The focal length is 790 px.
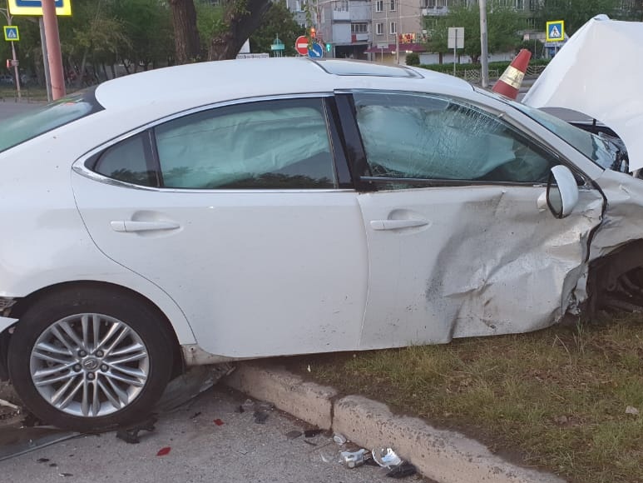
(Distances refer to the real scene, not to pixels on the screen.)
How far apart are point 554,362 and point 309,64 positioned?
2138 mm

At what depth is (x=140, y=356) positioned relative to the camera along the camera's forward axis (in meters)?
3.85

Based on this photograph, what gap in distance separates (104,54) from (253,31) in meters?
43.8

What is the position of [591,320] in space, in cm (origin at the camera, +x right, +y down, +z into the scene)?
(158, 46, 456)

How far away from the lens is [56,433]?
3939mm

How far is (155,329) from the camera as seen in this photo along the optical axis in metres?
3.83

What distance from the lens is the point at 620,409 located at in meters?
3.60

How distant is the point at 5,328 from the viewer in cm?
365

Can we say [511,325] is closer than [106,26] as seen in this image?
Yes

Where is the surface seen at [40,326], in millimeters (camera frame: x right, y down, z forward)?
(-1284, 389, 3687)

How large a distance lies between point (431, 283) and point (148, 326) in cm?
143

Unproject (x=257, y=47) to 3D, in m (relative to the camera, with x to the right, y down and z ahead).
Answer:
(-4.75, -14.52, 60.62)

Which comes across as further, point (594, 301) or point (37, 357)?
point (594, 301)

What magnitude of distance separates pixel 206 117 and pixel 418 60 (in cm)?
7557

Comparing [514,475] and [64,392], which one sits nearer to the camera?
[514,475]

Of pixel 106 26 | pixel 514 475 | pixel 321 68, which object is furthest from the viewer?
pixel 106 26

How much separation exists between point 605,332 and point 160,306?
2477 mm

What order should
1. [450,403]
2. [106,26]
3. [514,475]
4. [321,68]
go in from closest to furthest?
[514,475] < [450,403] < [321,68] < [106,26]

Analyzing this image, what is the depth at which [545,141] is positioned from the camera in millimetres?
4107

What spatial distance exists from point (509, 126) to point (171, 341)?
80.1 inches

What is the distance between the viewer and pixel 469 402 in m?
3.69

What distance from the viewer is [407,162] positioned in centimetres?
403

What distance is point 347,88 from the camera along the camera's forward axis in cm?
406
